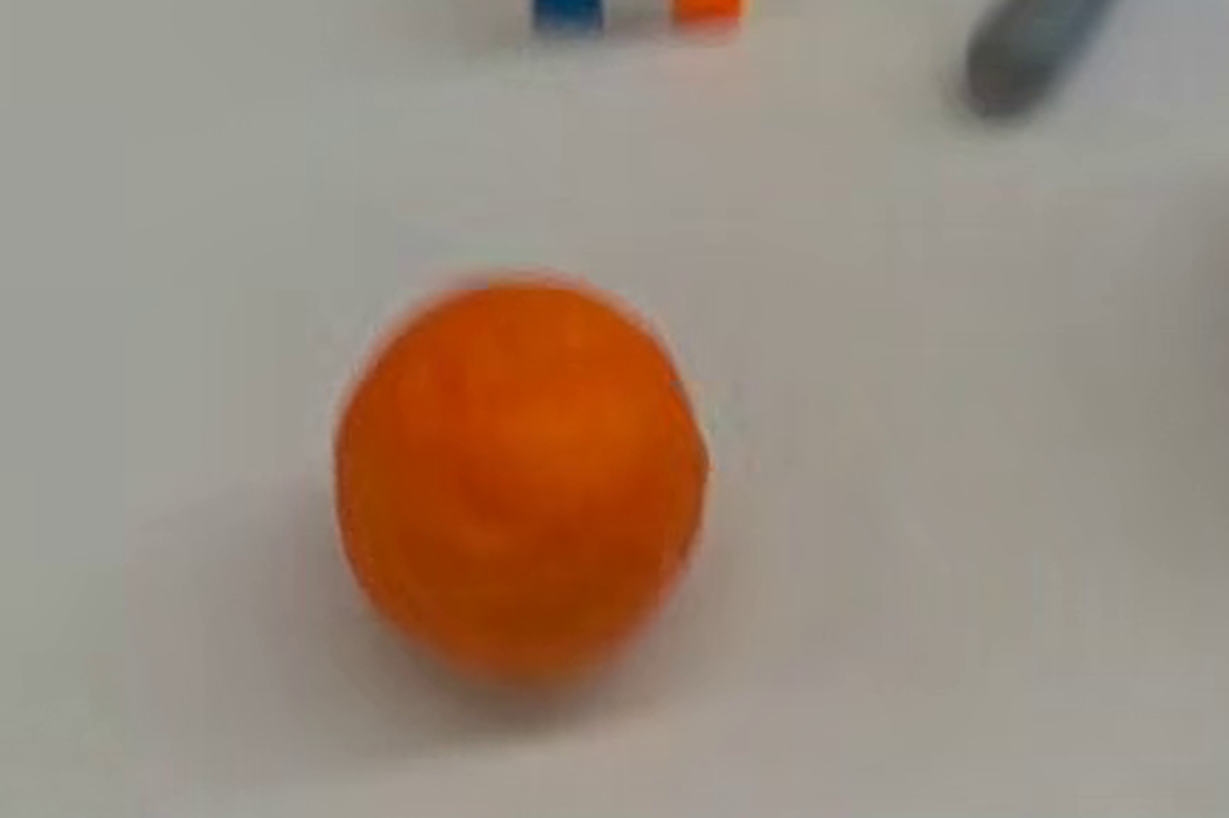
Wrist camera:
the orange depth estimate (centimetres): 33.7
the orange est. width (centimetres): 7.1
